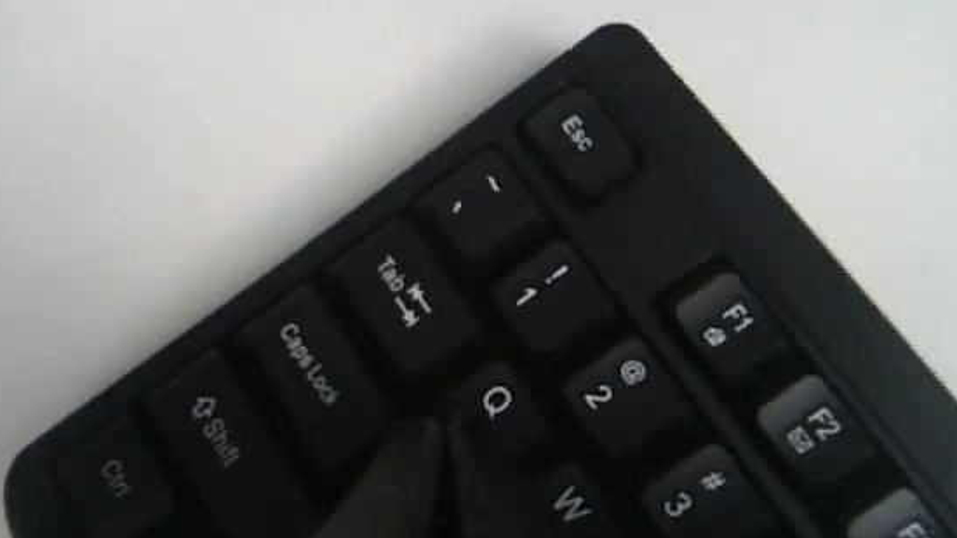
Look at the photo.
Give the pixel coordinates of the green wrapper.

The camera can't see the green wrapper from here.

